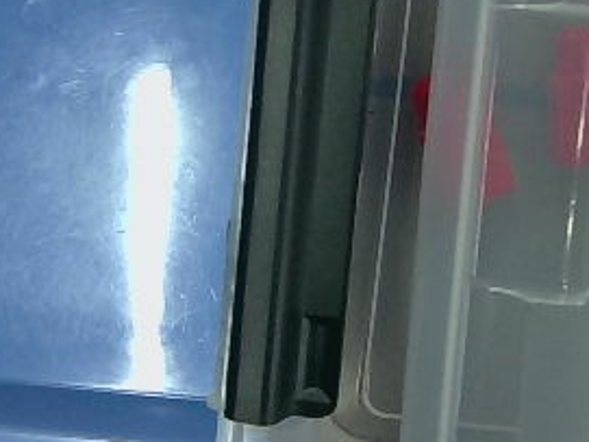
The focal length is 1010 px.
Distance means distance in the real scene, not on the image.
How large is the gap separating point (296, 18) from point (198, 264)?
0.707ft

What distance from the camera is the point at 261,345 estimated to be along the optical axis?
29.2cm

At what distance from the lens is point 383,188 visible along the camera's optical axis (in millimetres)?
455

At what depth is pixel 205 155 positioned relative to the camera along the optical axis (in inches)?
18.10

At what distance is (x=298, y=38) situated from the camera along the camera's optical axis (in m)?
0.274

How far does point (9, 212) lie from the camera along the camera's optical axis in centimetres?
47.1

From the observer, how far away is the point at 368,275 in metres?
0.462

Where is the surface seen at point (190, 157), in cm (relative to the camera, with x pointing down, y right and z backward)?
(-2.9, -4.7, -46.0)

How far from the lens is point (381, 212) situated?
45.7 cm

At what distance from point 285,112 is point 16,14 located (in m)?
0.222

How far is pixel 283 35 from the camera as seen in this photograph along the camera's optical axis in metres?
0.274

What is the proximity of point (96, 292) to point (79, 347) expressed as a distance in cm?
2.8

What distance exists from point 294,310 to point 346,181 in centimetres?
4.0

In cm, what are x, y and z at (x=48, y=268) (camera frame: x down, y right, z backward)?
(2.2, -11.3, -47.6)

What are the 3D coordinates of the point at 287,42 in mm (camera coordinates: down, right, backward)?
(-49, -2, -274)

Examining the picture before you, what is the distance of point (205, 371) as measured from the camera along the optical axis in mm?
481

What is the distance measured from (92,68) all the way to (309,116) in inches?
8.01

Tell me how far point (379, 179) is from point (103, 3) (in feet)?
0.479
